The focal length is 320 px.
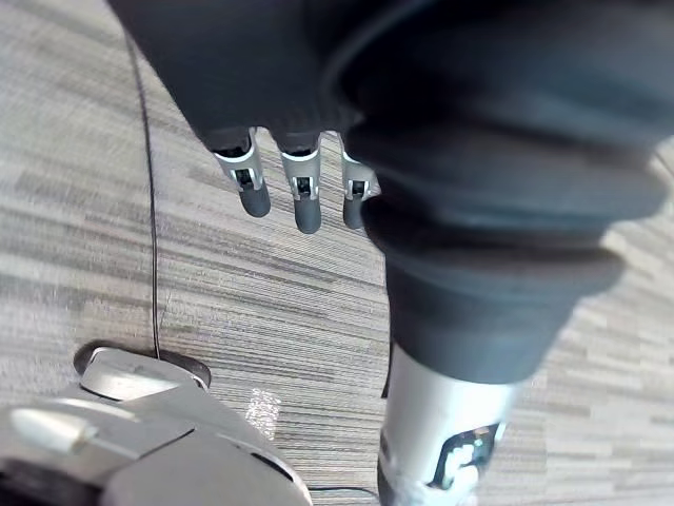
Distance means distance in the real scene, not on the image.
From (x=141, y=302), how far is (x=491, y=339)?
545mm

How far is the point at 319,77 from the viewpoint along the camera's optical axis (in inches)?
2.73

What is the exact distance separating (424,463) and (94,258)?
55.3 cm

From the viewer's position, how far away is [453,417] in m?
0.07

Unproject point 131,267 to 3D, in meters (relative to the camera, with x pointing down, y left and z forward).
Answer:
(0.006, 0.329, 0.483)

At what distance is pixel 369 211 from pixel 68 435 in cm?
15.0

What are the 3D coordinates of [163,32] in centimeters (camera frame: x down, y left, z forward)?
(-4.5, 3.6, 6.2)

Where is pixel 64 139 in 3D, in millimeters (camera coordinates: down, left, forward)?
(-181, 413, 461)

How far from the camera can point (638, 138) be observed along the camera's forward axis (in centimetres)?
5.1

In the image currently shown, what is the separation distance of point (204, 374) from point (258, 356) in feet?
0.28

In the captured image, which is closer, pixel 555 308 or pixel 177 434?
pixel 555 308

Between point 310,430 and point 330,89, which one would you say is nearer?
point 330,89

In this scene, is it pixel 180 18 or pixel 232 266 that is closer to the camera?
pixel 180 18

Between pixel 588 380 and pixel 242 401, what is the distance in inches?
35.08

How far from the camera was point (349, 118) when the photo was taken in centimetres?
7.6

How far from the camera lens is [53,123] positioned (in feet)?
1.50

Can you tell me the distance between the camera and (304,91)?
0.07 meters

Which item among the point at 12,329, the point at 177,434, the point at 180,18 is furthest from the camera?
the point at 12,329

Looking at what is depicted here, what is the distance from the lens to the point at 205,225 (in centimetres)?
52.8

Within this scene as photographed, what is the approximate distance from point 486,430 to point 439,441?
0.01 metres

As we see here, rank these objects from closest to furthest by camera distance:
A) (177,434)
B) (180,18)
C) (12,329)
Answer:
(180,18), (177,434), (12,329)

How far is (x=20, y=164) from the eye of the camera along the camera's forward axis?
439 mm

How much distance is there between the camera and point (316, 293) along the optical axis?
596mm
